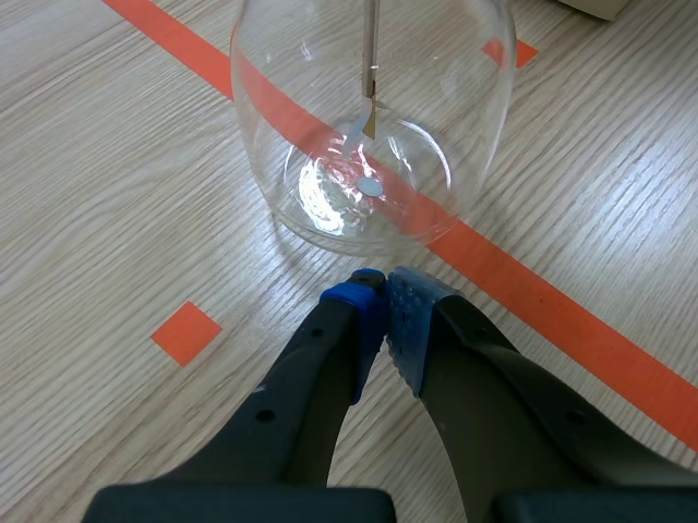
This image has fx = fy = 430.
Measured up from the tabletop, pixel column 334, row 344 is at 70 mm.
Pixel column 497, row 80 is 0 mm above the tabletop.
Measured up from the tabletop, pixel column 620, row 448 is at 88 mm.
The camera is 155 mm above the tabletop.
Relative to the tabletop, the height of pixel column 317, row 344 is 70 mm.
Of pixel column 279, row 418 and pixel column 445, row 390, pixel column 445, row 390 is lower.
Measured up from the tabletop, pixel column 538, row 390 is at 80 mm.
